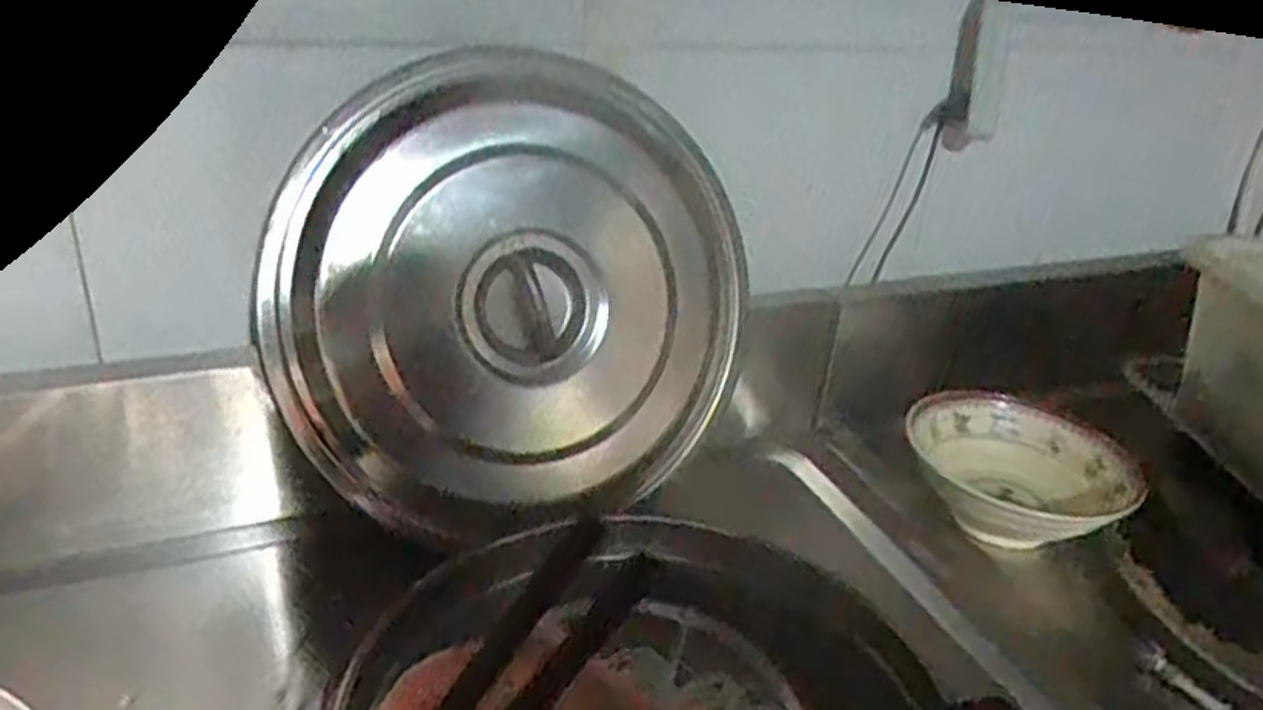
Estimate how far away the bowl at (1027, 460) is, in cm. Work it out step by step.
Endpoints: (906, 414), (1142, 505)
True size ~ 24.5 cm
Size in pixels = sqrt((1142 - 906)**2 + (505 - 414)**2) = 253 px
Focal length ~ 960 px
Depth = focal length * true size / size in pixels = 960 * 24.5 / 253 = 93.0 cm
